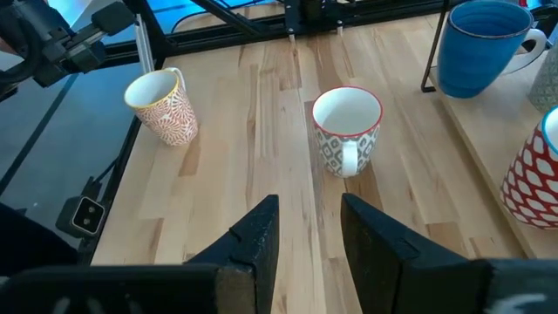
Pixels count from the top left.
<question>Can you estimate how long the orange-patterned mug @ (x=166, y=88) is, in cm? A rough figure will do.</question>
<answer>12</answer>
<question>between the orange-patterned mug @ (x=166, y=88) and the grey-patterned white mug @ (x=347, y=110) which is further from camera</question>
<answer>orange-patterned mug</answer>
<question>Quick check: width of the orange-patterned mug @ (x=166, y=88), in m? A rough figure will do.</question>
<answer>0.08</answer>
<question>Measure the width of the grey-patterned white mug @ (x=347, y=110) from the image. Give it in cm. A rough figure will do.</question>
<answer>7</answer>
